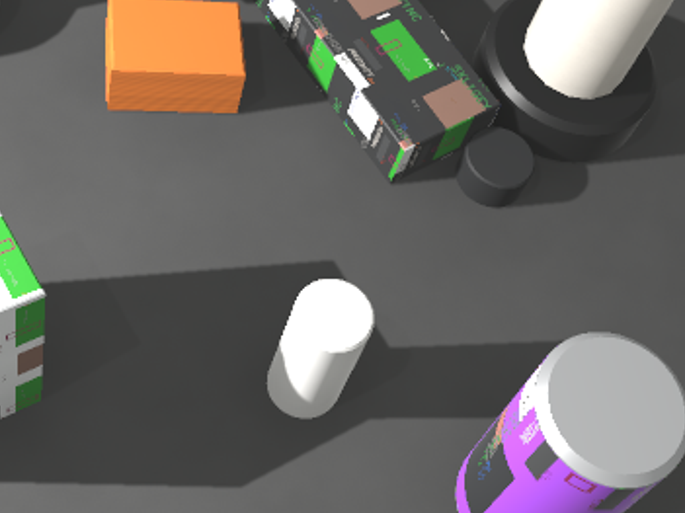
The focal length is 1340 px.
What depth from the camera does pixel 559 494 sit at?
53.1 cm

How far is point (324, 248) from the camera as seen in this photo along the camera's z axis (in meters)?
0.67

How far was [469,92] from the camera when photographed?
0.69m

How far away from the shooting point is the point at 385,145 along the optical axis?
2.243 ft

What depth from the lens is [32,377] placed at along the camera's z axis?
57.8cm

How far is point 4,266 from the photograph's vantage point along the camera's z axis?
51.6 centimetres

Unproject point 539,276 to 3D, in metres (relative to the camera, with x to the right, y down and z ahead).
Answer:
(0.102, 0.010, 0.690)

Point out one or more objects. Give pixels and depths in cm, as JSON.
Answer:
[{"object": "cylinder", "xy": [494, 166], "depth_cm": 69.1}, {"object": "block", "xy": [174, 55], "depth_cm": 66.5}, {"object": "box", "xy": [365, 41], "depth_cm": 69.7}]

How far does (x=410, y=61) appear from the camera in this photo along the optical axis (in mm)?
697

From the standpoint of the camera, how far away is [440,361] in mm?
655
